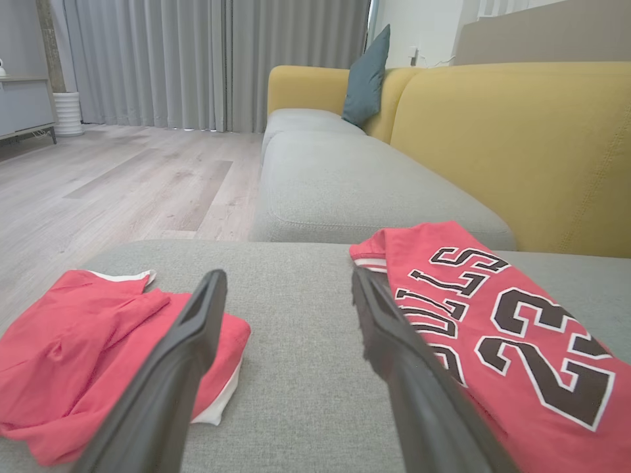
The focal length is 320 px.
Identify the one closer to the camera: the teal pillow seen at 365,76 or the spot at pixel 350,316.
spot at pixel 350,316
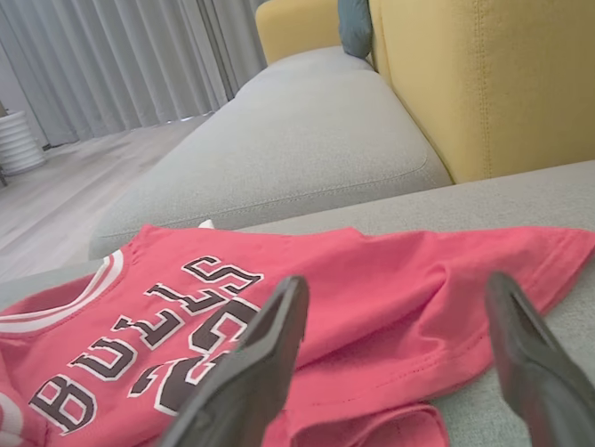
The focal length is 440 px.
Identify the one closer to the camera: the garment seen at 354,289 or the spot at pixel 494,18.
garment seen at 354,289
